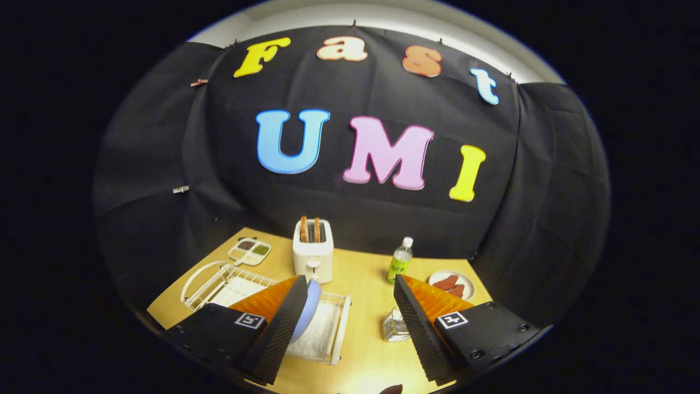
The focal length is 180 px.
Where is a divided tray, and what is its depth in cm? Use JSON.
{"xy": [249, 251], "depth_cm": 59.0}
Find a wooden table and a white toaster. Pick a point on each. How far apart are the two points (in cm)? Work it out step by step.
Wooden table: pixel (361, 284), depth: about 53.8 cm
White toaster: pixel (313, 250), depth: about 46.5 cm
Offset across the image: about 20.9 cm
Depth offset = 53.8 - 46.5 = 7.3 cm
Total distance = sqrt(offset across the image^2 + depth offset^2) = sqrt(20.9^2 + 7.3^2) = 22.1 cm
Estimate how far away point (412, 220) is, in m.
0.80
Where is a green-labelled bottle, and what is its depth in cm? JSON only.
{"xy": [400, 260], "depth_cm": 50.0}
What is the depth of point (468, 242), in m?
0.86
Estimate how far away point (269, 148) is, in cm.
66.8
